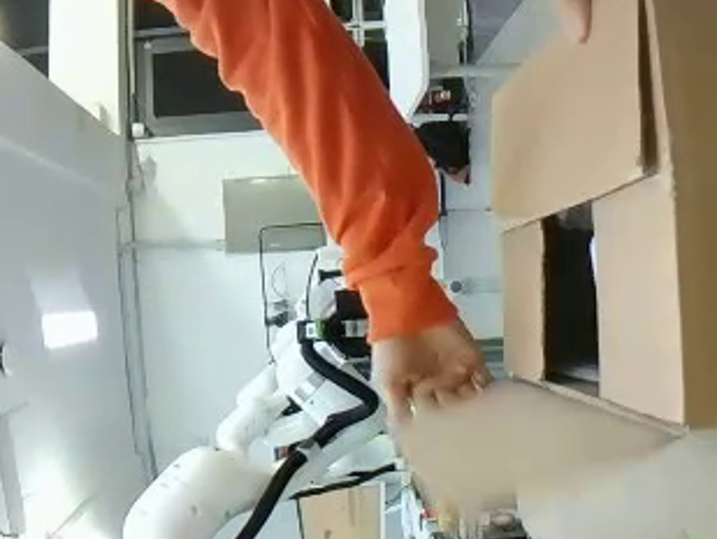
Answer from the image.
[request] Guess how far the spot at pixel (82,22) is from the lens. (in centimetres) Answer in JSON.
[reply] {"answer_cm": 510.1}
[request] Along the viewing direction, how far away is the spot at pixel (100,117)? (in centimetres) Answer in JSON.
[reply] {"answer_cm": 508.9}
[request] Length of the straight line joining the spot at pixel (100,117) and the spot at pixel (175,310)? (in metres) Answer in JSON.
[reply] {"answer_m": 1.335}
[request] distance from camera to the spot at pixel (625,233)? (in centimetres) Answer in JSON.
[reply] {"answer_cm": 42.8}
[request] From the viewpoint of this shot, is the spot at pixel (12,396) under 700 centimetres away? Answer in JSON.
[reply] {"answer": true}
